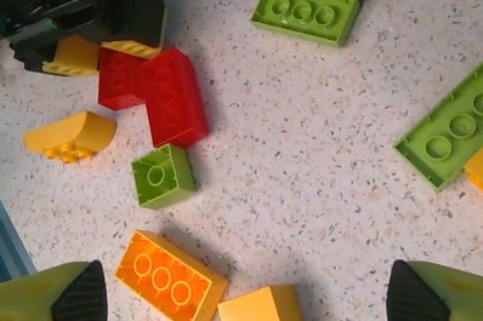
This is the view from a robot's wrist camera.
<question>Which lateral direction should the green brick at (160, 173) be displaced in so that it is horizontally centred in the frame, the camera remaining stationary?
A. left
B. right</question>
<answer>B</answer>
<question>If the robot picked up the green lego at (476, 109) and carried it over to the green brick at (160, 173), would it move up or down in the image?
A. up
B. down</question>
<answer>B</answer>
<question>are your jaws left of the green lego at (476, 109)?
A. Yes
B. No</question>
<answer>A</answer>
